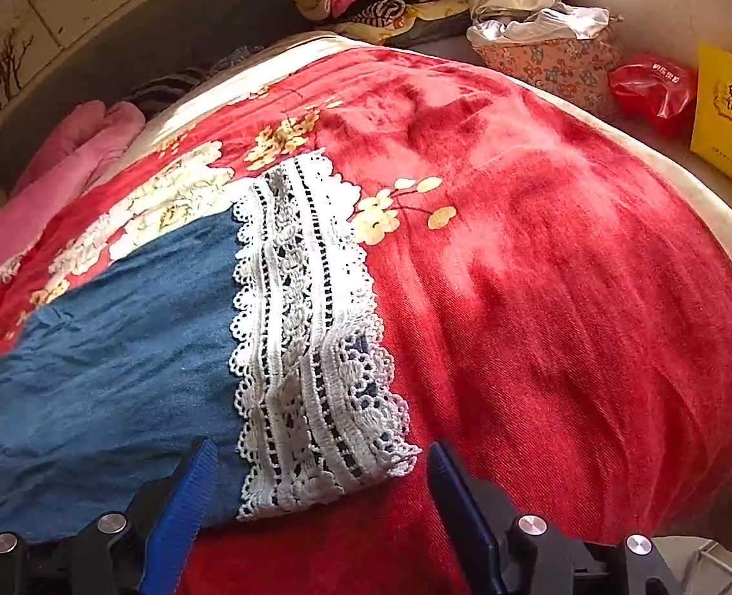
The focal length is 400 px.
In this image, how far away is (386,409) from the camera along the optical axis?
129 mm

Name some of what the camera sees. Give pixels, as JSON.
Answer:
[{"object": "red bag", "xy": [655, 86]}, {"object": "lace hem", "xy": [312, 341]}]

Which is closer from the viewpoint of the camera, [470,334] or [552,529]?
[552,529]

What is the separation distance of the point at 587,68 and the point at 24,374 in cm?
150.6

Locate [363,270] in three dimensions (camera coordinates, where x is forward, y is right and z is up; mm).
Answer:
(186, -1, 13)

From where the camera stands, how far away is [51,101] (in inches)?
58.94

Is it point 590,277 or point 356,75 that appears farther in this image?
point 356,75

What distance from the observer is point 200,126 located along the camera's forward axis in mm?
605

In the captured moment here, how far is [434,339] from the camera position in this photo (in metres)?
0.152

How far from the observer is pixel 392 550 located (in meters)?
0.109

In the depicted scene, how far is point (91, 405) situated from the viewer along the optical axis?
0.596ft

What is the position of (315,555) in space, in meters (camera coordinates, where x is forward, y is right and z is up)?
(0.117, -0.016, -0.090)

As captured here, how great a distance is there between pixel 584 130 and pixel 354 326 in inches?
8.22

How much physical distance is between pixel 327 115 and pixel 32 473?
0.366m

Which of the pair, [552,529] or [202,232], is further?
[202,232]

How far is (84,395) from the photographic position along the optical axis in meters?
0.190

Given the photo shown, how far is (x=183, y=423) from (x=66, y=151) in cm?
154.6

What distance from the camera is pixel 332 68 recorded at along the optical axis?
53.3 centimetres
